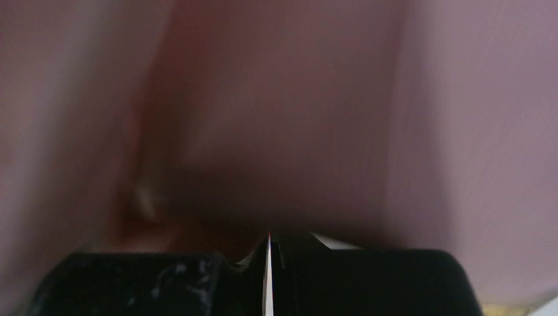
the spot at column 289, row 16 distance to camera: 105 millimeters
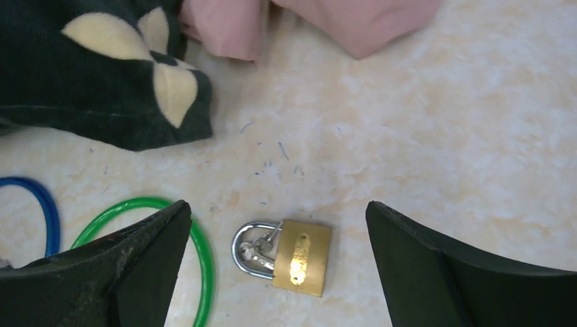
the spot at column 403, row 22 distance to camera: 304 millimeters
